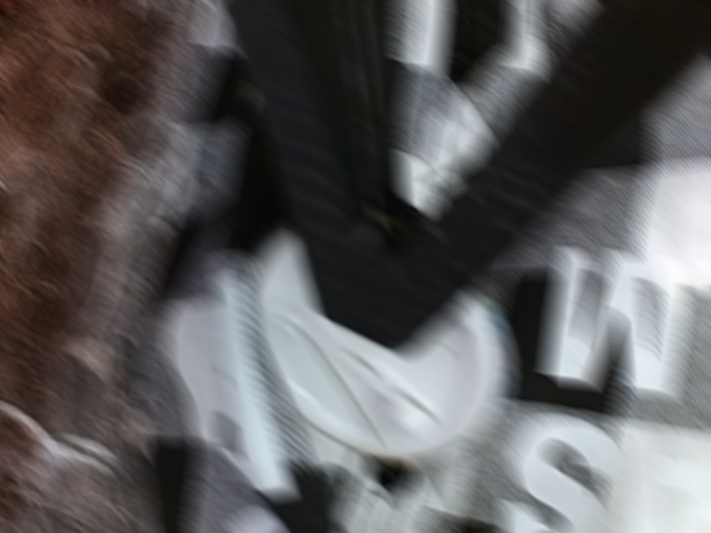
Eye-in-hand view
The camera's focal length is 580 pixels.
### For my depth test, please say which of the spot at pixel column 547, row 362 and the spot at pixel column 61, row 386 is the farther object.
spot at pixel column 61, row 386

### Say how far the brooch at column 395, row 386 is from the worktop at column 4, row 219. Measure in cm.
21.0

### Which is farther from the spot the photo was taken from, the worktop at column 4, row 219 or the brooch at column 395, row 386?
worktop

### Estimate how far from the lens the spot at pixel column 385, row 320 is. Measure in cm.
7.5

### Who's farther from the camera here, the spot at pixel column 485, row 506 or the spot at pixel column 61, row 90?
spot at pixel column 61, row 90

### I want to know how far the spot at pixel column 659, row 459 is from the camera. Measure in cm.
12.8

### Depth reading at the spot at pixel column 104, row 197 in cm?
21.1

